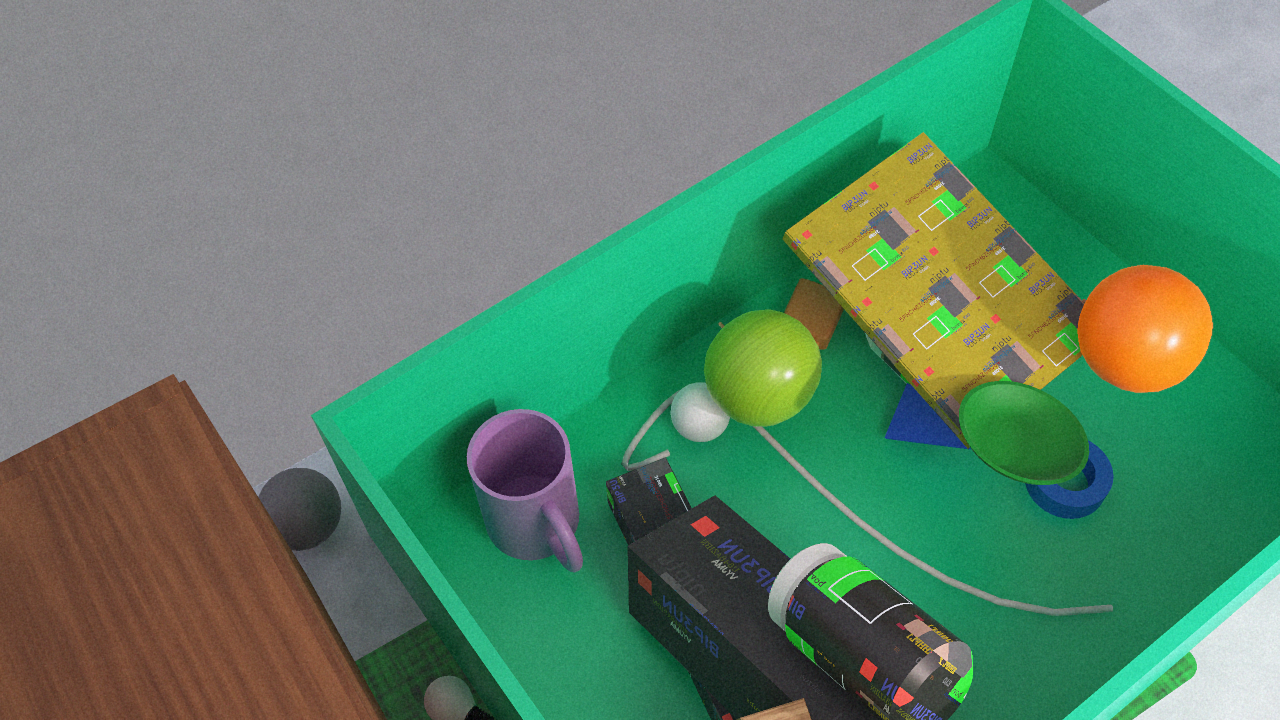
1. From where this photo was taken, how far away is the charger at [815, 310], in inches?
38.3 in
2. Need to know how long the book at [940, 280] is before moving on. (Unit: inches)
7.2 in
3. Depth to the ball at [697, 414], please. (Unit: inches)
35.6 in
